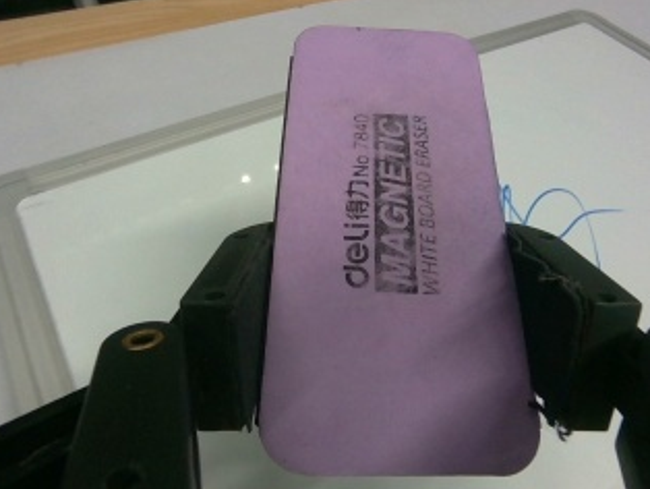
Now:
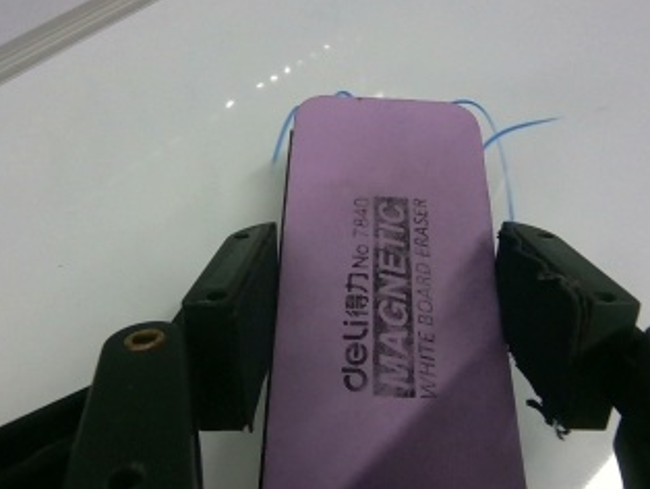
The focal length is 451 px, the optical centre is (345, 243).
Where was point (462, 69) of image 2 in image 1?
[559, 170]
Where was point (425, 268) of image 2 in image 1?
moved
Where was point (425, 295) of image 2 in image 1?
moved
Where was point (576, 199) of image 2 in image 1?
[636, 259]
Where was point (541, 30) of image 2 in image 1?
[608, 156]
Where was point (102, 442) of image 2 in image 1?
on the gripper
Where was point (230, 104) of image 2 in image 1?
hidden
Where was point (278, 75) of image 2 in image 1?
hidden
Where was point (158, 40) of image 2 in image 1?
hidden
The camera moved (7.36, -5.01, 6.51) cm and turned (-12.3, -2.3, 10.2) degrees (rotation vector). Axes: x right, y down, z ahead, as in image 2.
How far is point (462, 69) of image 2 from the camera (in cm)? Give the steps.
In image 1: (559, 170)
Lens distortion: small
With the camera's turn undone = (559, 170) rotated by (12.3, 2.3, -10.2) degrees = (571, 20)
Disparity in x = 571 - 462 = 109 px
Pixels from centre = 571 - 345 = 226 px
Depth = (focal length * move right - pixels from centre * move ahead) / disparity = (451 * 7.36 - 226 * 6.51) / 109 = (3319.36 - 1471.26) / 109 = 1848.1 / 109 = 17.0 cm
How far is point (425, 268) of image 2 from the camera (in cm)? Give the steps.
In image 1: it moved, so can't triangulate
Estimated depth ≈ 9.0 cm
